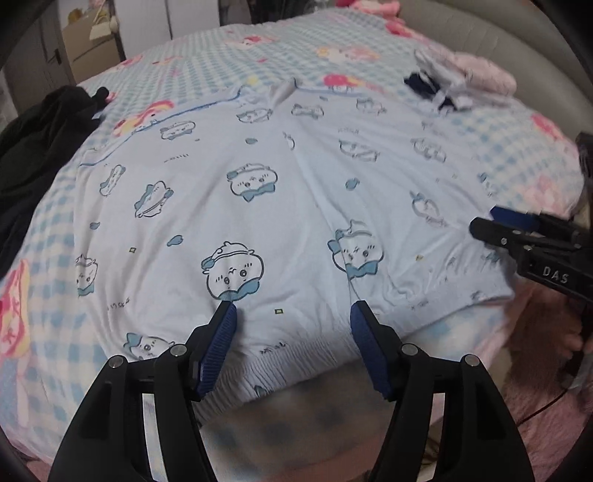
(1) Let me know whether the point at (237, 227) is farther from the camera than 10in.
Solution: no
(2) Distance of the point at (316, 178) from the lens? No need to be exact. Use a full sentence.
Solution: From the lens, the point at (316, 178) is about 18cm away.
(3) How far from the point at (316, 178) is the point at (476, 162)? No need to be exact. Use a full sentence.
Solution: From the point at (476, 162) to the point at (316, 178) it is 21cm.
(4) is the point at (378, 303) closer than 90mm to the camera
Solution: no
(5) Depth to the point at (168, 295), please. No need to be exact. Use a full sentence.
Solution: The distance from the camera to the point at (168, 295) is 13cm.
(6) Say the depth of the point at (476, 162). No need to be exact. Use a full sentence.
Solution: Along the camera's viewing axis, the point at (476, 162) is 20cm out.
